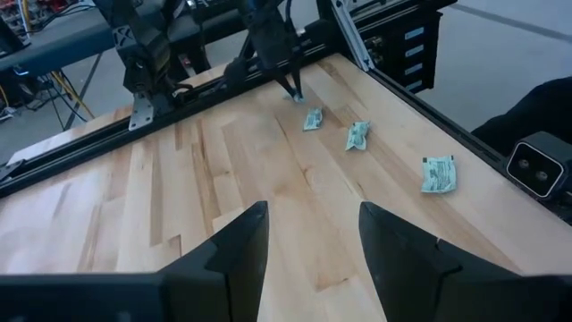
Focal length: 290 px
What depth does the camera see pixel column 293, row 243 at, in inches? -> 12.4 inches.
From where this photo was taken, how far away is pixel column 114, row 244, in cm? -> 38.5 centimetres.
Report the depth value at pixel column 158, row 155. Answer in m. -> 0.505 metres.
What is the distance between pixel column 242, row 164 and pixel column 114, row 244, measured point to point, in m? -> 0.202 metres.
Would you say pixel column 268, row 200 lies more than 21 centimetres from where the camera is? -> Yes.
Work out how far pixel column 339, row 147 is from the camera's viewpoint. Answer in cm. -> 39.8 centimetres.
